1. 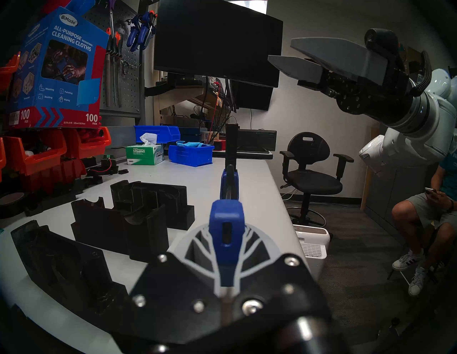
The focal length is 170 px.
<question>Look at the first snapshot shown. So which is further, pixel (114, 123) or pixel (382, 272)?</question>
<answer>pixel (382, 272)</answer>
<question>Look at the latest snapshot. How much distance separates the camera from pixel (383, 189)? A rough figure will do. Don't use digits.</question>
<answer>one thousand eight hundred eighty-nine millimetres</answer>
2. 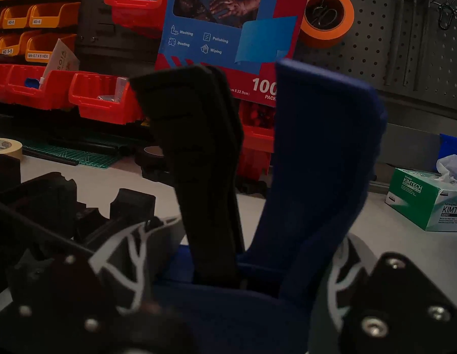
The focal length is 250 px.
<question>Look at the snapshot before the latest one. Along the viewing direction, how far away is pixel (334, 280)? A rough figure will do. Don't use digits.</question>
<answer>one thousand one hundred seventy millimetres</answer>
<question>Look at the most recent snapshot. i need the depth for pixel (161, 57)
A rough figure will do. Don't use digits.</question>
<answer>three hundred fifteen millimetres</answer>
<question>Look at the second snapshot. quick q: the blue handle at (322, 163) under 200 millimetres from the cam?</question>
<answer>yes</answer>
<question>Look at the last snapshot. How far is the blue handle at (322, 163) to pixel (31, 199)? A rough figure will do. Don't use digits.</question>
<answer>two hundred nine millimetres</answer>
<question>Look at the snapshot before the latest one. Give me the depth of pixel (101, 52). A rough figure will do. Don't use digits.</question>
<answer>three hundred twenty-nine millimetres</answer>
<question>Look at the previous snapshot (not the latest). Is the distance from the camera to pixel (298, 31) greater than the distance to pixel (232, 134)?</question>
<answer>yes</answer>
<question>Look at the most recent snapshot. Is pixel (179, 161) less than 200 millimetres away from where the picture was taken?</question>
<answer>yes</answer>
